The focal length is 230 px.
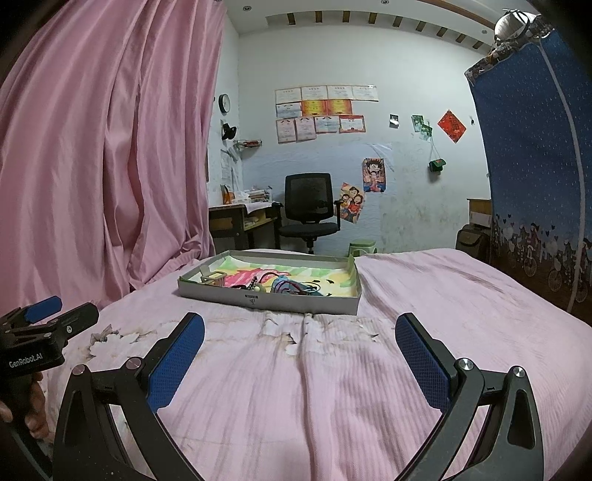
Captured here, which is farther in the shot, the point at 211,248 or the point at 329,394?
the point at 211,248

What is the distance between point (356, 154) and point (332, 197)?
574mm

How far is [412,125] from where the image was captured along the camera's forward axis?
2021 millimetres

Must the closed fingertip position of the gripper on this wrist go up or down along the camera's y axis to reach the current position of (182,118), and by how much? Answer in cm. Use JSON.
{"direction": "up", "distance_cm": 70.9}

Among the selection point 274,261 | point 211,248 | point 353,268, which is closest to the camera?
point 353,268

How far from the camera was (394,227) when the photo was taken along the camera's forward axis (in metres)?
2.27

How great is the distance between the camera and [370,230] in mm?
2307

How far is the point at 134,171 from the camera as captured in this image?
60.9 cm

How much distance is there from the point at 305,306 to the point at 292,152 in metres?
2.17

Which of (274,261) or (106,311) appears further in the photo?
(274,261)

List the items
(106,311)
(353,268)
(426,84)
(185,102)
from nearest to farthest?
(106,311) → (353,268) → (185,102) → (426,84)

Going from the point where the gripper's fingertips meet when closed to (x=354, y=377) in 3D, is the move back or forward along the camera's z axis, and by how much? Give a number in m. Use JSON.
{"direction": "forward", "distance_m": 0.064}

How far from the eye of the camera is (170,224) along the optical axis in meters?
0.97

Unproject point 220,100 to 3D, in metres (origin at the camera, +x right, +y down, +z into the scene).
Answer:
(-0.700, -1.354, 1.653)

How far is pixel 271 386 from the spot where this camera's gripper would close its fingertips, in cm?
11.5

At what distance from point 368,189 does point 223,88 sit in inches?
71.57

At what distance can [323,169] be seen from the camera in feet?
7.35

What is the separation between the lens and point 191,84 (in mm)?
955

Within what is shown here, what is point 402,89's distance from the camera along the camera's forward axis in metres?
1.94

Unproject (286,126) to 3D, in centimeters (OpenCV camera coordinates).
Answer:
(-11.7, -131.2, 218.3)

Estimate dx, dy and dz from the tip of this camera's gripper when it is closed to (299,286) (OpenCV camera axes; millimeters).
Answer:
(2, 31, 278)

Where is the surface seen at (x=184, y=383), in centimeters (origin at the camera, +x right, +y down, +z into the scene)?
(-11.3, 13.3, 17.7)

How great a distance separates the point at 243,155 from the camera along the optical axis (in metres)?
2.28

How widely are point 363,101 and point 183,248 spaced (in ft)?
7.53

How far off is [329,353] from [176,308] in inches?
10.27

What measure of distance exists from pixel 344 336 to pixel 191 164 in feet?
3.78

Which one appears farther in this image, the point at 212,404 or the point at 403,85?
the point at 403,85
